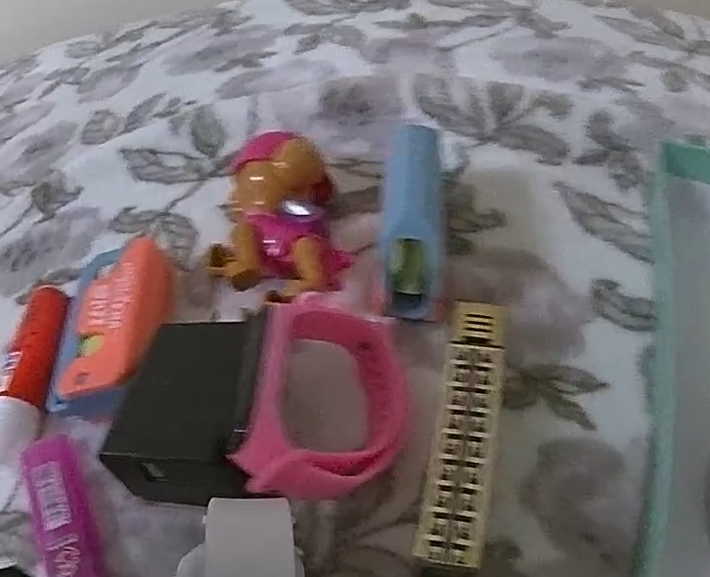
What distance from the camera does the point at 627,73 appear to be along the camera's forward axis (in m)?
0.289

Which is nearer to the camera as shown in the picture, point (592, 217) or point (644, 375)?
point (644, 375)

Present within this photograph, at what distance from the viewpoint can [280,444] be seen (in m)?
0.137

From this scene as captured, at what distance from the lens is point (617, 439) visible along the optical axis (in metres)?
0.162

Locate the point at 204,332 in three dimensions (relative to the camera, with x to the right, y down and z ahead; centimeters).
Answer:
(-4.5, 1.3, 17.9)

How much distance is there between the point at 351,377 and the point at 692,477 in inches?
4.35

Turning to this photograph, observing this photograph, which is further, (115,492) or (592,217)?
(592,217)

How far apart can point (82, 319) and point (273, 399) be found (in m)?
0.099

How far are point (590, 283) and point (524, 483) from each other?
8.0 centimetres

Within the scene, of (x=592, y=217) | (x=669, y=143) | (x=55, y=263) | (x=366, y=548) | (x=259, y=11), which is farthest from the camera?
(x=259, y=11)

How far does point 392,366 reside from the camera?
0.178 meters

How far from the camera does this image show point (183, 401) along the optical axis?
0.160 meters

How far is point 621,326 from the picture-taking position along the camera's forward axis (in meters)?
0.188

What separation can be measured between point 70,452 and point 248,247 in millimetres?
93

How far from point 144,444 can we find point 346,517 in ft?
0.197

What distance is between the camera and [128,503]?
17.0 cm

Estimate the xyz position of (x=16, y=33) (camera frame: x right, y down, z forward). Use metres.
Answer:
(-0.323, -0.290, 0.518)

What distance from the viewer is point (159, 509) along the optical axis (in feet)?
0.550

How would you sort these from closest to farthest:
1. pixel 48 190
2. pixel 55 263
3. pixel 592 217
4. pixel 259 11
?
pixel 592 217, pixel 55 263, pixel 48 190, pixel 259 11

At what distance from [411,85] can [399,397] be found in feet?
0.551

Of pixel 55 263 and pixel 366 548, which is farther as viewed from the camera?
pixel 55 263

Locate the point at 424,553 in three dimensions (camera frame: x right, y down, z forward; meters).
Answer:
(0.018, 0.061, 0.131)

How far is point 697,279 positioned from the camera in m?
0.194
